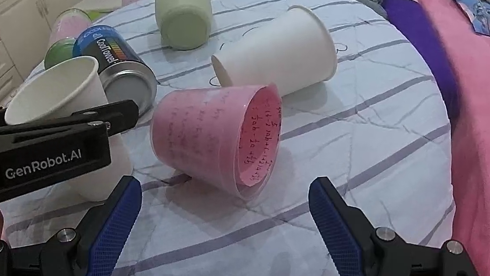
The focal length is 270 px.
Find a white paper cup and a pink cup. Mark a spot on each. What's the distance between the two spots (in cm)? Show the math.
White paper cup: pixel (290, 52), depth ≈ 19.7 cm
Pink cup: pixel (220, 135), depth ≈ 14.0 cm
Gap across the image ≈ 7.7 cm
Depth gap = 19.7 − 14.0 = 5.7 cm
Total distance = √(gap across the image² + depth gap²) = √(7.7² + 5.7²) = 9.6 cm
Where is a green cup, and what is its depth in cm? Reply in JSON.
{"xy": [183, 5], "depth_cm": 28.6}
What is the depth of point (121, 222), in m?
0.09
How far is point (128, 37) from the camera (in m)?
0.37
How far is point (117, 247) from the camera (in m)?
0.09
